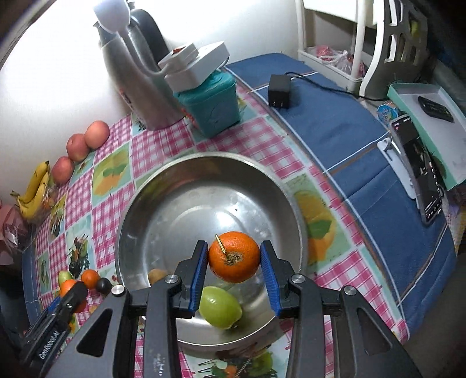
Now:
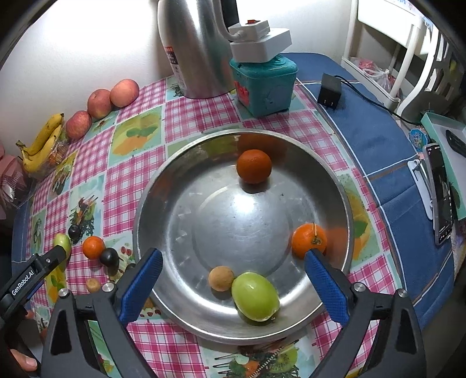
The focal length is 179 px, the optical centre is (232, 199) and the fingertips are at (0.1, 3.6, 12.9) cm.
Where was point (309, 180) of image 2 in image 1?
[258, 191]
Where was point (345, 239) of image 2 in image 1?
[298, 242]
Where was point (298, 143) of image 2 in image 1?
[241, 157]
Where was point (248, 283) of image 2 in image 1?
[207, 297]
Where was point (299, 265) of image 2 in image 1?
[259, 275]
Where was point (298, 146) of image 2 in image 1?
[242, 161]
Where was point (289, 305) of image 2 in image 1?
[254, 312]
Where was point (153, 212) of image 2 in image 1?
[128, 244]
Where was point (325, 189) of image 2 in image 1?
[274, 197]
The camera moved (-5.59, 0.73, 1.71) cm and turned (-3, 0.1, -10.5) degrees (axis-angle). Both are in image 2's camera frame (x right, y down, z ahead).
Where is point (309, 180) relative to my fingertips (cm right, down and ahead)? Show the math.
Match in image 1: (258, 191)
Lens distortion: too large to triangulate
Depth ≈ 19.6 cm
Right of the camera ≈ 9.0 cm
Down from the camera ≈ -2.3 cm
Offset = (right, down, depth) − fingertips = (9.0, -2.3, 19.6) − (0.1, 3.6, 12.9) = (8.9, -5.9, 6.7) cm
If I closed now, would that point be between the fingertips? no
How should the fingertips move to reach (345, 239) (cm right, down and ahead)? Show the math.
Match in image 1: (298, 242)
Lens distortion: too large to triangulate
Depth ≈ 15.0 cm
Right of the camera ≈ 11.4 cm
Down from the camera ≈ 3.9 cm
Offset = (right, down, depth) − fingertips = (11.4, 3.9, 15.0) − (0.1, 3.6, 12.9) = (11.3, 0.3, 2.1) cm
If I closed now, would that point be between the fingertips? no
